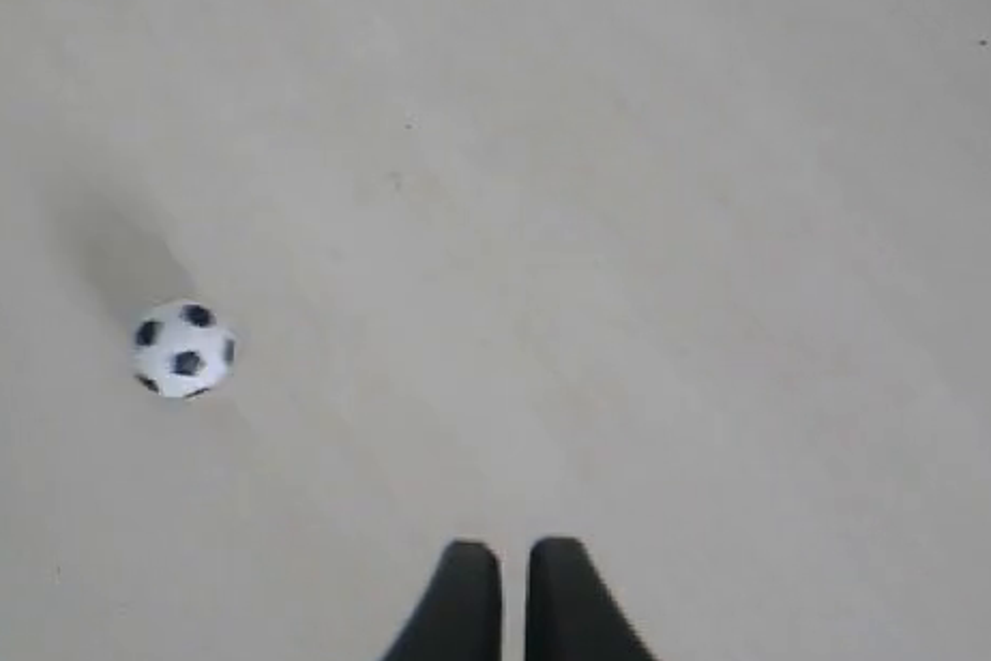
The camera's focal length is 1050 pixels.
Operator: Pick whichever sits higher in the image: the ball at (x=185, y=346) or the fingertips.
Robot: the ball at (x=185, y=346)
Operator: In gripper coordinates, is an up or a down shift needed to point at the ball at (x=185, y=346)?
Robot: down
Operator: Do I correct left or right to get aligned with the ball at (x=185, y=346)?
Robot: left
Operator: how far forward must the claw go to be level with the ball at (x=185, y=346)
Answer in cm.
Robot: 27.2 cm
